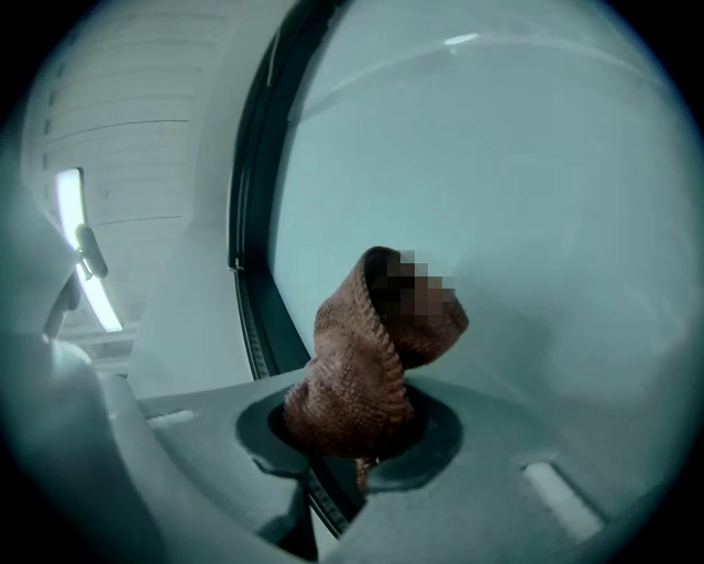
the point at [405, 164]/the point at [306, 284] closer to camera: the point at [405, 164]
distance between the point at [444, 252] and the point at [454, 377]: 3.3in
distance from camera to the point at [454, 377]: 3.7in
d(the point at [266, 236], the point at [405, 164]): 17.0in
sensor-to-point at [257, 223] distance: 15.8in
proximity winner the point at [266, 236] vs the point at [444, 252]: the point at [444, 252]
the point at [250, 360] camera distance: 9.0in
